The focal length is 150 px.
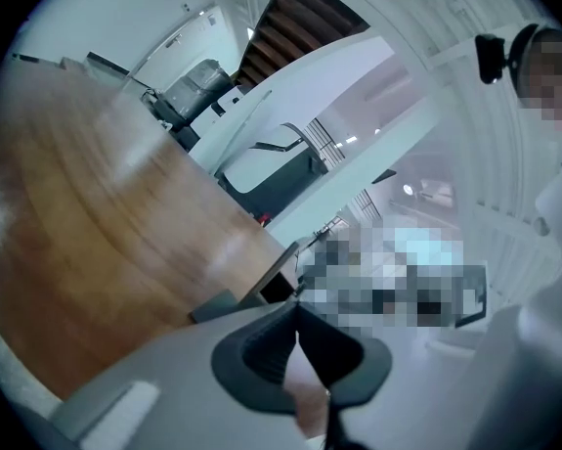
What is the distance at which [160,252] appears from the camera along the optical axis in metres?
0.180

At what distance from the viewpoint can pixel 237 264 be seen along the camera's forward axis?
311 mm

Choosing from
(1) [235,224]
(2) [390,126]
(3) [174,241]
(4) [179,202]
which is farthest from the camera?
(2) [390,126]

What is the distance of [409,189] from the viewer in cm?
551.8

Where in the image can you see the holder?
[269,284]

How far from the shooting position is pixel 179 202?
287mm

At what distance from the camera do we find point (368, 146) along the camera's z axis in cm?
85.0

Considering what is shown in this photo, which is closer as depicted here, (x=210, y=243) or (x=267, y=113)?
(x=210, y=243)

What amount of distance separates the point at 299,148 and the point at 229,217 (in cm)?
111.5

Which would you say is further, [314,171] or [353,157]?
[314,171]

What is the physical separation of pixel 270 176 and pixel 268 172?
0.040 m

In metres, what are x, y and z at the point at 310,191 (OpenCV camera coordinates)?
(0.212, -0.248, 1.048)

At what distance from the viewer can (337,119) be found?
5.242m

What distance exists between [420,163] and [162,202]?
299.25 inches

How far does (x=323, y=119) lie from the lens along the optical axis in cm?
561.9

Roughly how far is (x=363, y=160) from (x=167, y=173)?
1.046 m

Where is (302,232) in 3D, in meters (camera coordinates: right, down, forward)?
(0.147, 0.050, 0.997)

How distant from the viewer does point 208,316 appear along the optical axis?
0.549ft
